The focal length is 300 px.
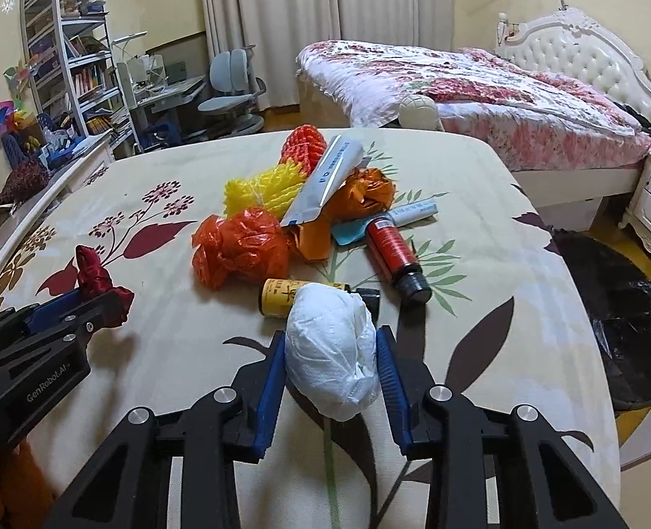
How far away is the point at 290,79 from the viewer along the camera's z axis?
244.7 centimetres

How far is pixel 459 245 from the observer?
218mm

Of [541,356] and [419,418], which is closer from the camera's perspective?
[419,418]

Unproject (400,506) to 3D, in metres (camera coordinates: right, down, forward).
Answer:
(0.034, 0.112, 0.100)

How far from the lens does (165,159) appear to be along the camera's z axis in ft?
1.400

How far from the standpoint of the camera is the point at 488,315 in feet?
0.560

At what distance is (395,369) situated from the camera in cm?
8.9

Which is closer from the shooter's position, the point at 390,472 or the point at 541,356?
the point at 390,472

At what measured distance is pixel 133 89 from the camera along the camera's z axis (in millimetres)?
1466

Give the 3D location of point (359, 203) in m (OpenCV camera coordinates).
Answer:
(0.025, -0.045, 0.218)

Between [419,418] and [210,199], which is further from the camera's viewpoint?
[210,199]

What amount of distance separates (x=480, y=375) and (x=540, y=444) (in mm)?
101

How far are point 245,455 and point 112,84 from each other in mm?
2233

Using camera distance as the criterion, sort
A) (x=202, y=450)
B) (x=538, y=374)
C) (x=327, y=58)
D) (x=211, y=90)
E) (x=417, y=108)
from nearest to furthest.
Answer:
(x=202, y=450)
(x=538, y=374)
(x=417, y=108)
(x=327, y=58)
(x=211, y=90)

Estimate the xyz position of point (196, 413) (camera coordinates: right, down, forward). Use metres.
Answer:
(-0.035, 0.040, 0.066)

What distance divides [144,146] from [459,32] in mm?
3289

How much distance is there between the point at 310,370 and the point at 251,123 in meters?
2.554

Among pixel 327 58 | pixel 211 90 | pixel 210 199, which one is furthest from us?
pixel 211 90

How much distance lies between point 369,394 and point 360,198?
0.504 feet

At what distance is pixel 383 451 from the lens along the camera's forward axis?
4.76 inches

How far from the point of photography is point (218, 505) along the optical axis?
40 millimetres

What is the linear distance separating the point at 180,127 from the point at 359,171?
9.550ft

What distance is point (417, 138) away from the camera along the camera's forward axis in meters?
0.378
